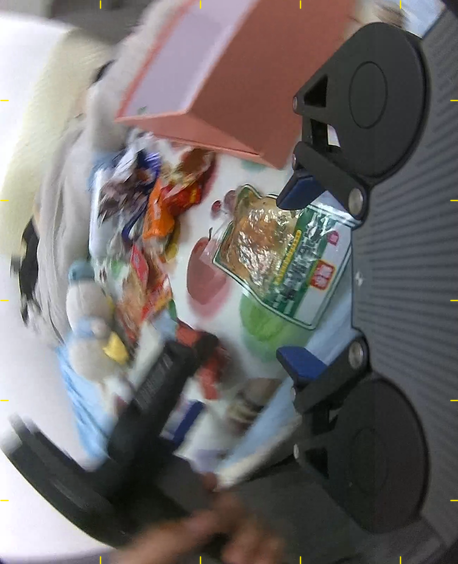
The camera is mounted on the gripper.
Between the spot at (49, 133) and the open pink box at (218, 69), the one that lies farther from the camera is the spot at (49, 133).
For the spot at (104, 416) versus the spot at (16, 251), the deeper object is the spot at (16, 251).
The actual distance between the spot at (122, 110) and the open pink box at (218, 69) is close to 0.33 m.
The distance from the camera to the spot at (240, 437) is 0.26 m.
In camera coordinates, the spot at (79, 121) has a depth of 1.43 m.
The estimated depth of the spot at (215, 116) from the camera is 0.19 m.
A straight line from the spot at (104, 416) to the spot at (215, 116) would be 0.69 m long.
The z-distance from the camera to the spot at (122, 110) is 0.40 m.
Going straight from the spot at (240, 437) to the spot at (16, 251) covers 2.12 m.
